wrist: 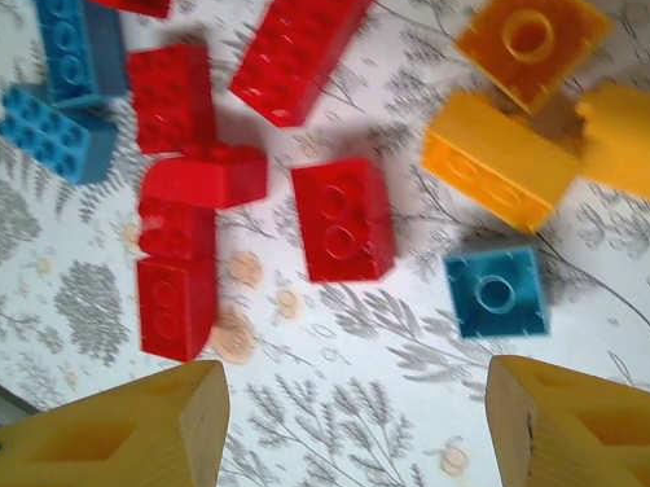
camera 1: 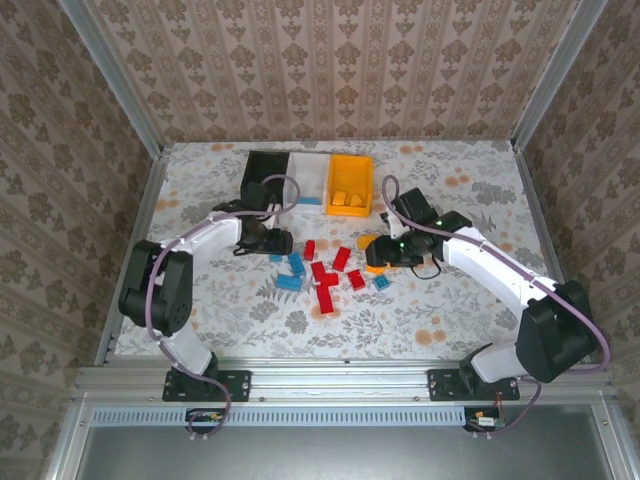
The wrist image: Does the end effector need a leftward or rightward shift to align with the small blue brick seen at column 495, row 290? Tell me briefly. Pretty sure it's right.
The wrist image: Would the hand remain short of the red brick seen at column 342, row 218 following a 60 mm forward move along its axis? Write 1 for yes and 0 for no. 1
